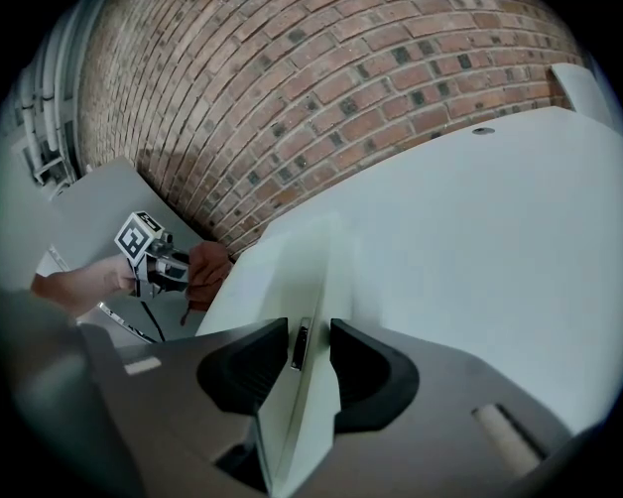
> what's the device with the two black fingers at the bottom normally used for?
It's a gripper, used for grasping and holding objects.
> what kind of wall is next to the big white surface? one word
Brick
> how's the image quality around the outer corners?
The corners are dark from strong fisheye vignetting.
> which is nearer, the point at x=176, y=277 or the point at x=370, y=125
The point at x=176, y=277, by the look of it.
